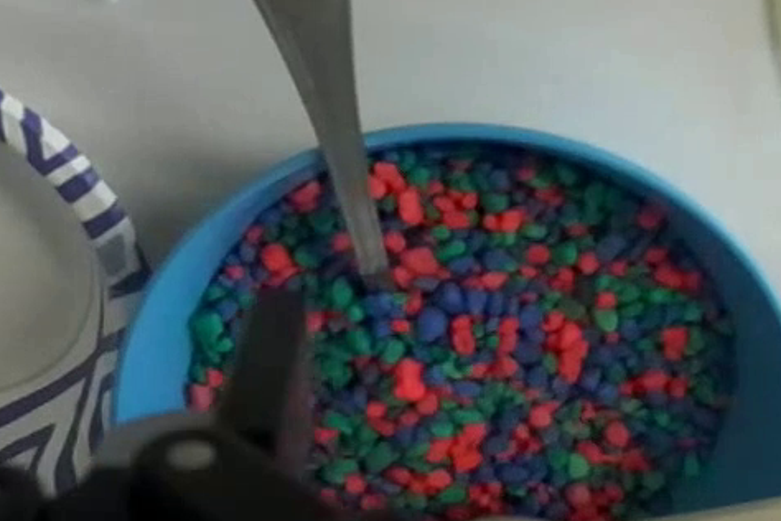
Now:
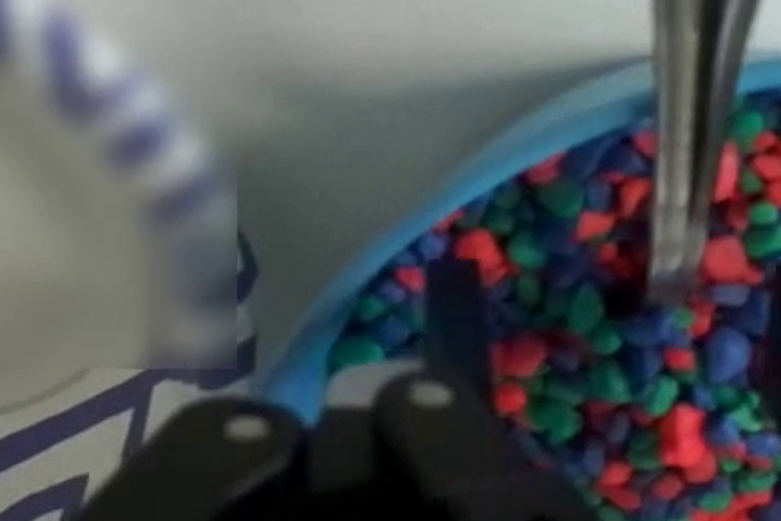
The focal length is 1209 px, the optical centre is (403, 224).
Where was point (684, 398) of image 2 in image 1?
[408, 353]
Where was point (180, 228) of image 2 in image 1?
[101, 243]
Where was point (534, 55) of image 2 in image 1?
hidden
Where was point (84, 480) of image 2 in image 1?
on the gripper
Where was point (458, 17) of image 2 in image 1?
[288, 123]
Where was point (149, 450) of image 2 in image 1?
on the gripper
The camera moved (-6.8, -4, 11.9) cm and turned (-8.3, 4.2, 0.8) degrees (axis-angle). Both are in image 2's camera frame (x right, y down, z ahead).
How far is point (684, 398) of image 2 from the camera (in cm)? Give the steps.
In image 1: (408, 353)
Lens distortion: small
Corrected for the turn = (408, 353) rotated by (8.3, -4.2, -0.8) degrees = (320, 178)
Parallax in x = 320 - 684 = -364 px
Pixels from centre = 320 - 403 = -83 px
Depth = (focal length * move right - pixels from centre * move ahead) / parallax = (1209 * (-6.8) - (-83) * 11.9) / (-364) = (-8221.2 - (-987.7)) / (-364) = -7233.5 / (-364) = 19.9 cm
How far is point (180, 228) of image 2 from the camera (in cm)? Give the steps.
In image 1: (101, 243)
Lens distortion: small
Corrected for the turn = (101, 243) rotated by (8.3, -4.2, -0.8) degrees = (1, 70)
Parallax in x = 1 - 180 = -179 px
Pixels from centre = 1 - 403 = -402 px
Depth = (focal length * move right - pixels from centre * move ahead) / parallax = (1209 * (-6.8) - (-402) * 11.9) / (-179) = (-8221.2 - (-4783.8)) / (-179) = -3437.4 / (-179) = 19.2 cm
